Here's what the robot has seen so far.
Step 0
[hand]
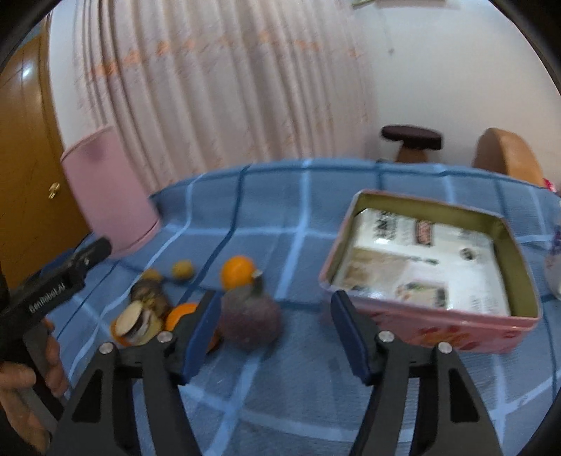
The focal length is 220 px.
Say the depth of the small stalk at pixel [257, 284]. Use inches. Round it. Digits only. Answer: 6
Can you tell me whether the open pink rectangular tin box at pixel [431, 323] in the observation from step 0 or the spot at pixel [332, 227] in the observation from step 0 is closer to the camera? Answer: open pink rectangular tin box at pixel [431, 323] in the observation from step 0
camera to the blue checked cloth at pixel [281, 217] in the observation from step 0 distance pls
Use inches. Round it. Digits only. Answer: 11
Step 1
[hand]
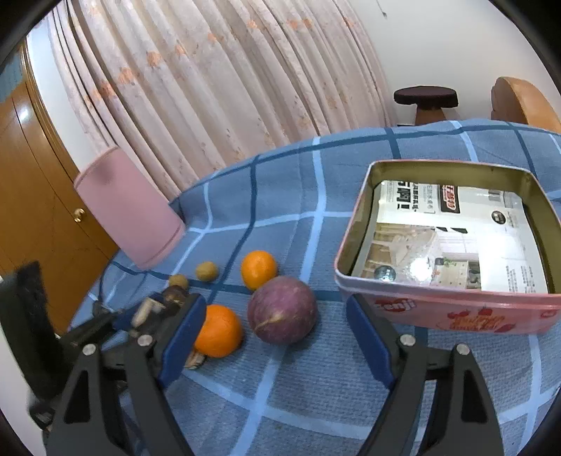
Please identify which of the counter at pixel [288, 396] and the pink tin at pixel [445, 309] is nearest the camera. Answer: pink tin
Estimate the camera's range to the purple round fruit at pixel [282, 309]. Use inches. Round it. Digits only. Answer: 5
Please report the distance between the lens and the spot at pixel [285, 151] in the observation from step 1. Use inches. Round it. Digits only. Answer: 12
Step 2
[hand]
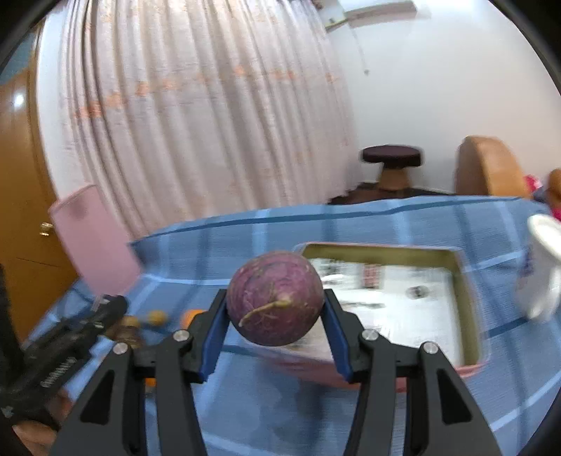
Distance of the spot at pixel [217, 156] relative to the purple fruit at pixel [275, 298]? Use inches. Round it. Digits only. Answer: 47
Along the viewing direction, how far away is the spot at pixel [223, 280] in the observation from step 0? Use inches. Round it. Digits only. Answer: 8
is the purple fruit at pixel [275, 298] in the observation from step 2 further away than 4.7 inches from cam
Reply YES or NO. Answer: NO
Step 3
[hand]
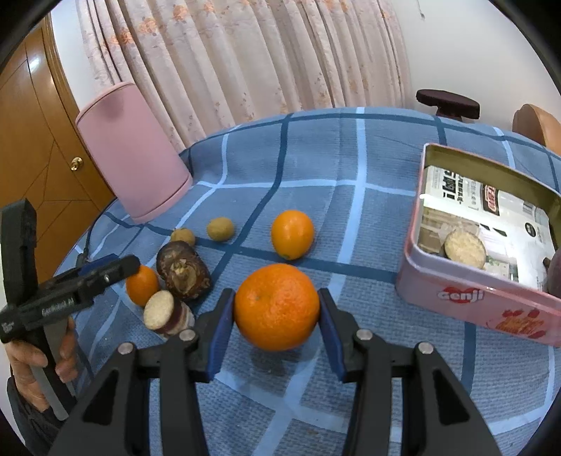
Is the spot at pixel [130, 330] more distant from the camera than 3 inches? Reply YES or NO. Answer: YES
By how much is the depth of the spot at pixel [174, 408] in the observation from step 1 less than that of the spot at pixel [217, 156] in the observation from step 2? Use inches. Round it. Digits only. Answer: 39
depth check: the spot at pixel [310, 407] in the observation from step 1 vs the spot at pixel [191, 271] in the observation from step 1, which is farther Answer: spot at pixel [191, 271] in the observation from step 1
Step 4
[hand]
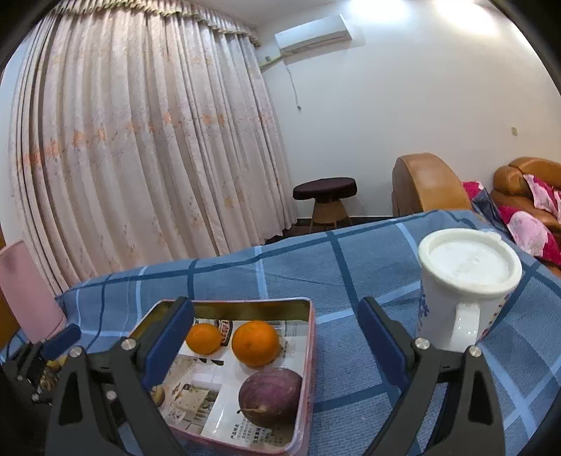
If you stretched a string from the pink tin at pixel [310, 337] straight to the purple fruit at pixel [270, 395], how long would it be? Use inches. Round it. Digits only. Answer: 2
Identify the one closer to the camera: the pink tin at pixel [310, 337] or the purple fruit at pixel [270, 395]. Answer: purple fruit
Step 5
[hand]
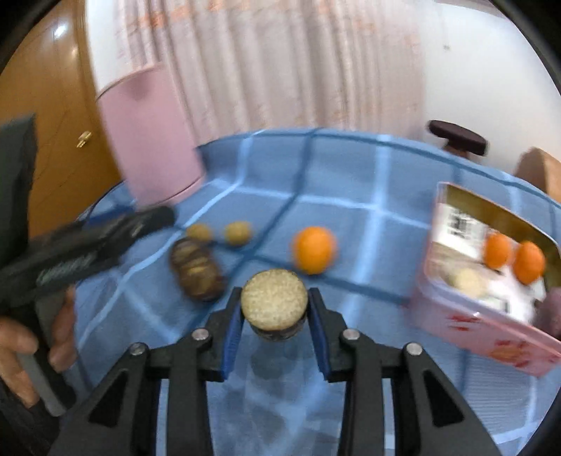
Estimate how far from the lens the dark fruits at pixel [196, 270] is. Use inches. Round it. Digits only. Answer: 6
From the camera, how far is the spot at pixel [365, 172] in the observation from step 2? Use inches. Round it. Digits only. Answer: 92
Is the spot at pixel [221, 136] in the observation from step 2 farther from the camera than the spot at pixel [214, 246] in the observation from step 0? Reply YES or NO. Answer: YES
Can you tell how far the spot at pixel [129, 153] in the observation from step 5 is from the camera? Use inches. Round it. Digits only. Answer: 10
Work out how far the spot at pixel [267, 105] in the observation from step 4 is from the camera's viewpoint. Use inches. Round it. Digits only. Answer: 80
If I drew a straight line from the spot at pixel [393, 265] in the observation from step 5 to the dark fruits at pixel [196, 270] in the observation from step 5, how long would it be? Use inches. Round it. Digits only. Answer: 6
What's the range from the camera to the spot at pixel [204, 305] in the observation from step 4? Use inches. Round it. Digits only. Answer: 9
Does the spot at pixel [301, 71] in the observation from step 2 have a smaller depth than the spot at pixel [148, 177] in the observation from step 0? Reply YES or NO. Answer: NO
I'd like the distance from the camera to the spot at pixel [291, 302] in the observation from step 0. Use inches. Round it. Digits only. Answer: 7
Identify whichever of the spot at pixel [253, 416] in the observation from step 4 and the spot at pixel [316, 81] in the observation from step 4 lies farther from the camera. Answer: spot at pixel [316, 81] in the observation from step 4
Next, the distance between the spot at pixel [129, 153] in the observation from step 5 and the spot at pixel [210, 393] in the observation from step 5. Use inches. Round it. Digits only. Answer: 12
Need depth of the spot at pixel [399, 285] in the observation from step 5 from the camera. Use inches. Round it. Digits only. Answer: 6
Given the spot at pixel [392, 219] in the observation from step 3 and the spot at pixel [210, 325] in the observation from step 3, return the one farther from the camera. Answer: spot at pixel [392, 219] in the observation from step 3
